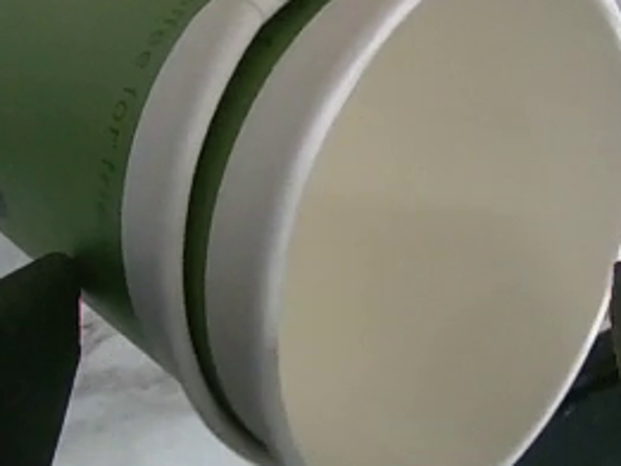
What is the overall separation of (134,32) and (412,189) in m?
0.06

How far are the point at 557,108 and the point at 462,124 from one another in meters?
0.02

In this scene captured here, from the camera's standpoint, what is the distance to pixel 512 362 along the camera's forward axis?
0.544 ft

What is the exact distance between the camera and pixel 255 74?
0.12m

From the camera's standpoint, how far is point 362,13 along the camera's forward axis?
10.9cm

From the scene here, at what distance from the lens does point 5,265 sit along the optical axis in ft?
0.75

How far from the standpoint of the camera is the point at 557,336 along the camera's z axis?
16.7 centimetres

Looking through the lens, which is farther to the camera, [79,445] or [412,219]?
[79,445]

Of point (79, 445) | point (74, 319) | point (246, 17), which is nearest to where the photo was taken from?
point (246, 17)

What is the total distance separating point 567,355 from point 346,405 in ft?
0.14

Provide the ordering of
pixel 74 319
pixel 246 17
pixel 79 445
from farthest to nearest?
pixel 79 445 → pixel 74 319 → pixel 246 17

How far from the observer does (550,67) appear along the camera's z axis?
6.06 inches

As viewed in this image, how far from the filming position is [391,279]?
0.554 feet

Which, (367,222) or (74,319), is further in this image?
(367,222)

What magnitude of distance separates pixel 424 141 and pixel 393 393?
45 millimetres

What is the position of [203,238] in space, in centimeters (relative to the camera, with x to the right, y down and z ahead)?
(-1.3, 0.1, 11.7)

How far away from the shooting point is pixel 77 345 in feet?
0.50

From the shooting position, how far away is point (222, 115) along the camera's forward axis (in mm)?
117

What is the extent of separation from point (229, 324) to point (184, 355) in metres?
0.01

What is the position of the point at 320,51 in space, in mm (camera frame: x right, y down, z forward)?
(1, -21, 108)

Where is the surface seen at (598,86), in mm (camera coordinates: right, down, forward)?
(49, -25, 153)

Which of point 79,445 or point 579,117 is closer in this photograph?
point 579,117
